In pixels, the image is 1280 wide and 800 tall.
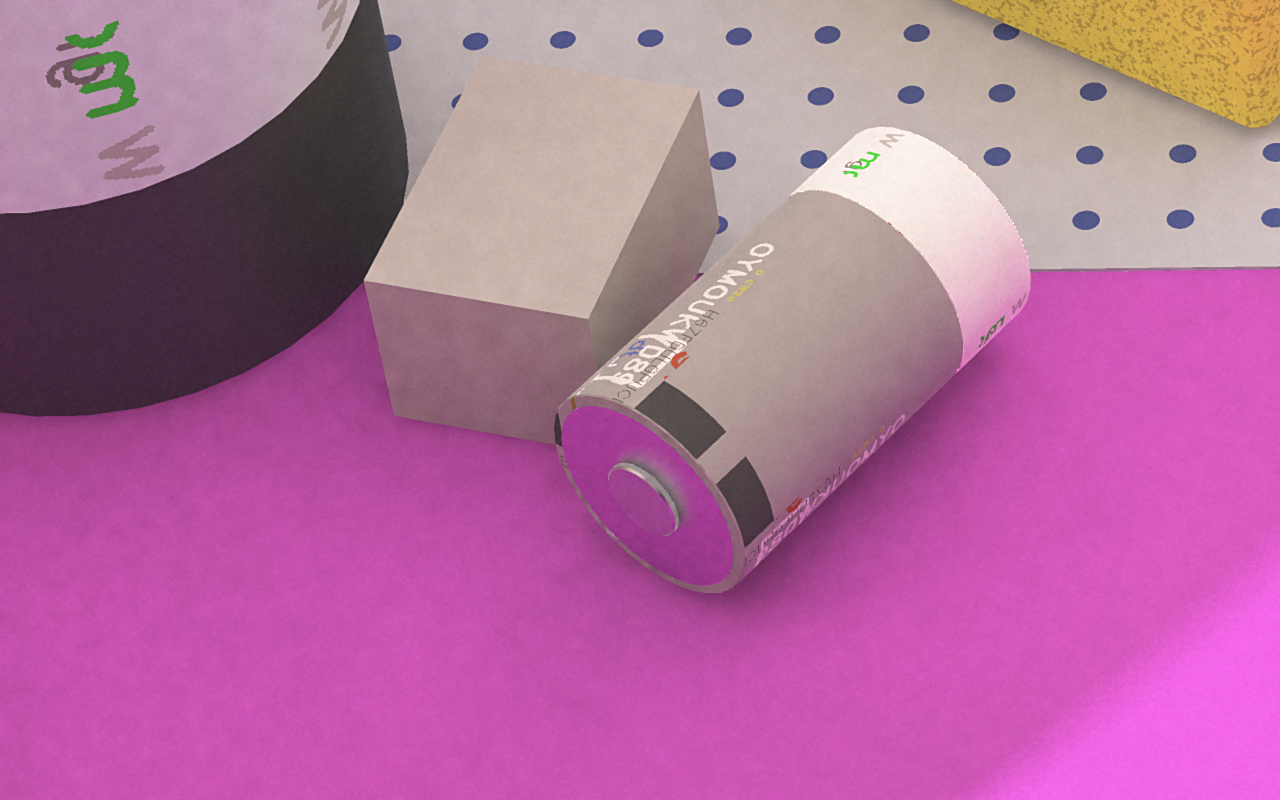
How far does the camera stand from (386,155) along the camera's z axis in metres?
0.700

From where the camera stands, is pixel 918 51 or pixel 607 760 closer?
pixel 607 760

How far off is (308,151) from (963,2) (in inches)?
4.19

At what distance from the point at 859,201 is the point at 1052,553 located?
0.053 m

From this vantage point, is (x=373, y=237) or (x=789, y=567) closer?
(x=789, y=567)

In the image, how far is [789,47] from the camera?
2.376 feet

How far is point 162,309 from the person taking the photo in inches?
26.64

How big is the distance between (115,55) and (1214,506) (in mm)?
157

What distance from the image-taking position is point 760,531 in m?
0.636

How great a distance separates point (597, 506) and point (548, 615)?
16mm

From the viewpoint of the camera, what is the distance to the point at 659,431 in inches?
24.81

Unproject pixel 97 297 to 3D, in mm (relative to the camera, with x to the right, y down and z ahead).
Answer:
(-74, -14, 672)

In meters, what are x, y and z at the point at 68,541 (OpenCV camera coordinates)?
(-0.078, 0.019, 0.673)

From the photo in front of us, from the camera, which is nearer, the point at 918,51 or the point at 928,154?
the point at 928,154

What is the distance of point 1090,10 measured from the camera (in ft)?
2.310

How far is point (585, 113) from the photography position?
680mm

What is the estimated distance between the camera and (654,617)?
2.137 ft

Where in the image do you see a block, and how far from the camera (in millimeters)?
[538,243], 663 millimeters
